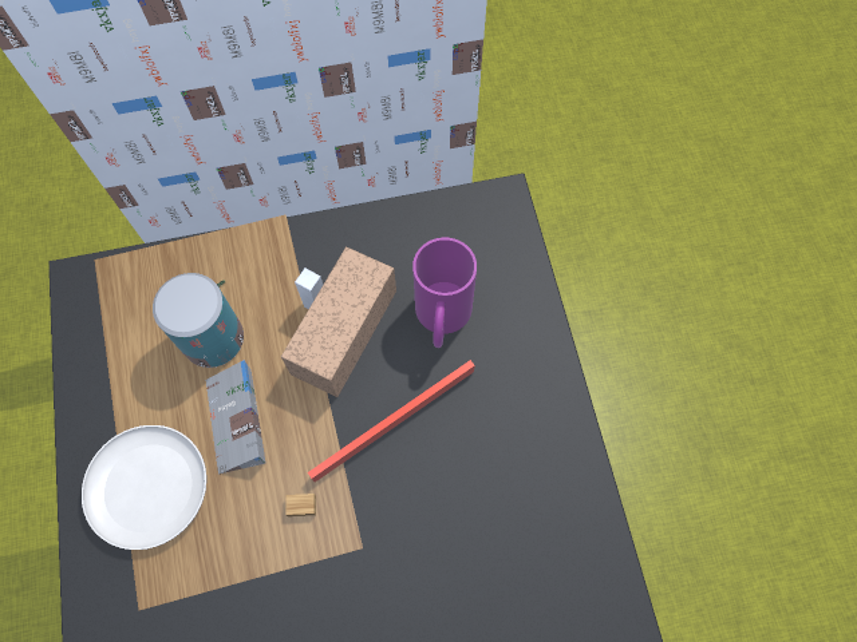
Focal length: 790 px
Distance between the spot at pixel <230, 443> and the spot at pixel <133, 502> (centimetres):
12.2
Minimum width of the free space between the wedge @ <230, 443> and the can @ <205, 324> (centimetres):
1.1
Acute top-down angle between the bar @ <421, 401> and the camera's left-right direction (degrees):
36
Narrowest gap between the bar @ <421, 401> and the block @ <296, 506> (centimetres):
1.4
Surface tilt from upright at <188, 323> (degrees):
90
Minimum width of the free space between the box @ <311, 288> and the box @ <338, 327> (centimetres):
0.5
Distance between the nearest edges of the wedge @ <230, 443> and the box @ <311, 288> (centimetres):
9.8
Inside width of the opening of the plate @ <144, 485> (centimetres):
13.1
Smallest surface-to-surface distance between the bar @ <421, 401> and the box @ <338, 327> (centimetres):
5.9
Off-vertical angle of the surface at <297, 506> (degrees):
89
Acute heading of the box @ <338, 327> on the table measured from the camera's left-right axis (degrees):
64
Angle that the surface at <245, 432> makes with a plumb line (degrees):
55
